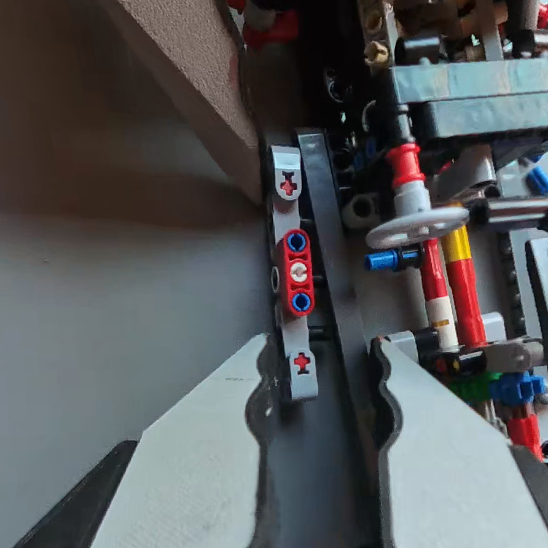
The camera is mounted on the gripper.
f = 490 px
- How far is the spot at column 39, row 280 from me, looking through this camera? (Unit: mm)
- 147 millimeters
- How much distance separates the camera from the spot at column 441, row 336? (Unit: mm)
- 134 millimeters
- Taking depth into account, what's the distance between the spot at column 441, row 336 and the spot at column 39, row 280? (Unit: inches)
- 4.4 inches
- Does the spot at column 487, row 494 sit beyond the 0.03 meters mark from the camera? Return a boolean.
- true
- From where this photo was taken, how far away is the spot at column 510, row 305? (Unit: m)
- 0.168 meters
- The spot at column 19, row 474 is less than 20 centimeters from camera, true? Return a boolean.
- true
